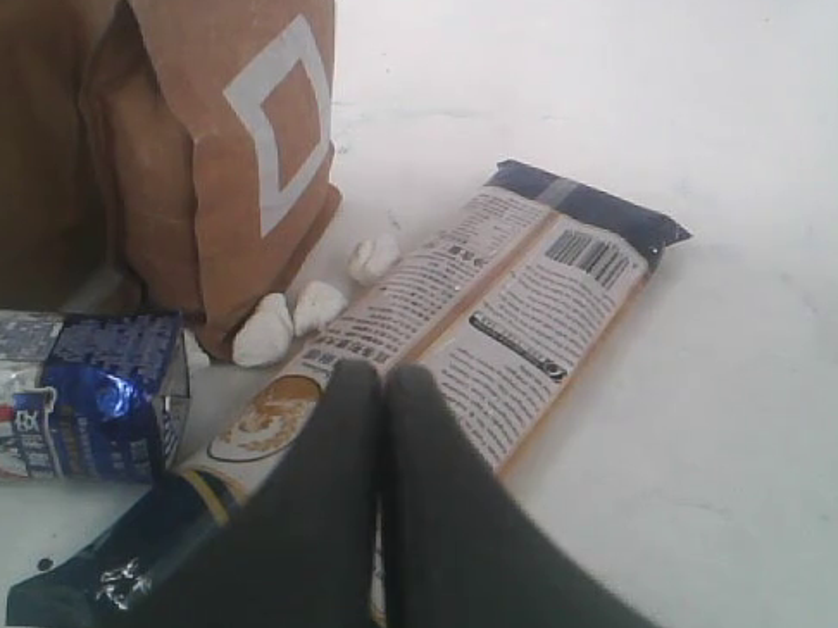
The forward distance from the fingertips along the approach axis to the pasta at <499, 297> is 0.213 meters.
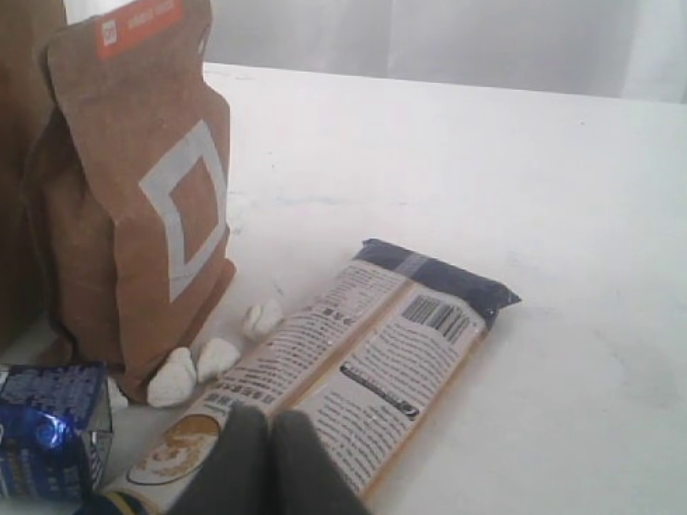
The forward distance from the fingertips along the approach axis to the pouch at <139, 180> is 0.192 meters.
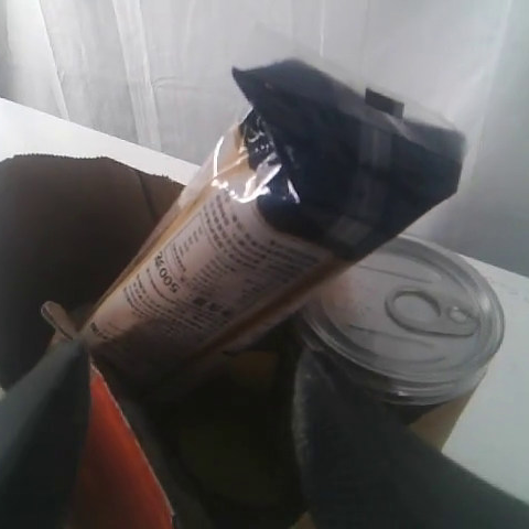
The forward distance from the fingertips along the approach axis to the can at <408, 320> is 0.075 meters.
